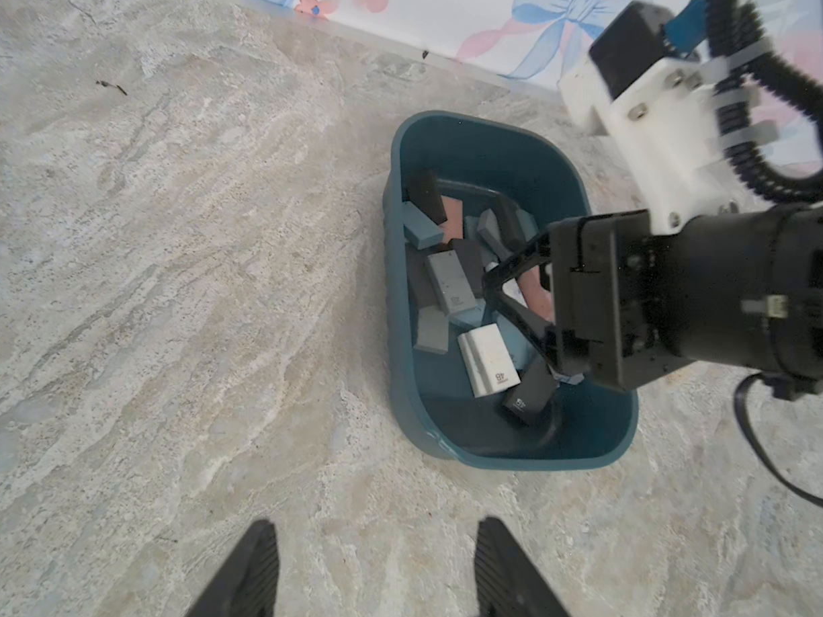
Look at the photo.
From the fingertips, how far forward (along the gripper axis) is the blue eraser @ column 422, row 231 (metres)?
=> 0.258 m.
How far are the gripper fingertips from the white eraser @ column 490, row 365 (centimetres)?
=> 24.0 cm.
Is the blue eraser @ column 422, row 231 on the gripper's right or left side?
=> Right.
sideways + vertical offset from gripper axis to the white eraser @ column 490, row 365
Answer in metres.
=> 0.078 m right, then 0.109 m down.
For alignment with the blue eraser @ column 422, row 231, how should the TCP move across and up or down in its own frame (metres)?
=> 0.032 m right, then 0.037 m down.
